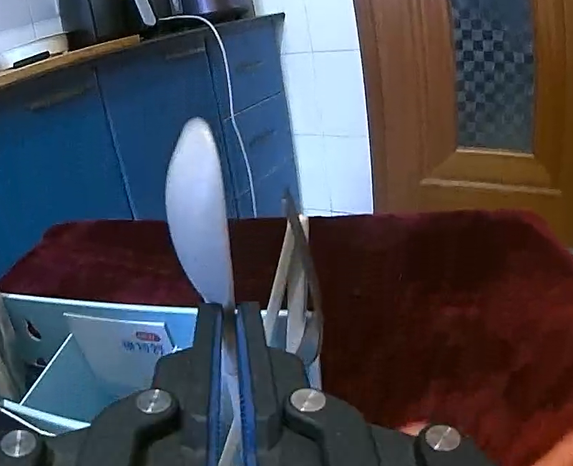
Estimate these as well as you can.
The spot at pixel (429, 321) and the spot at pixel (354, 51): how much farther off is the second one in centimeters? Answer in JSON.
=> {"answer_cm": 101}
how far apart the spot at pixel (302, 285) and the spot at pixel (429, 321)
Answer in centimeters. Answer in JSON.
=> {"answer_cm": 19}
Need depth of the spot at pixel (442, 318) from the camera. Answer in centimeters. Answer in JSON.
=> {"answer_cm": 30}
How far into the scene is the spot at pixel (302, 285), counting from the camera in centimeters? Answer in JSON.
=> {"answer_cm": 15}
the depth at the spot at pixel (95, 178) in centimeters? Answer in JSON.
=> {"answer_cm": 84}
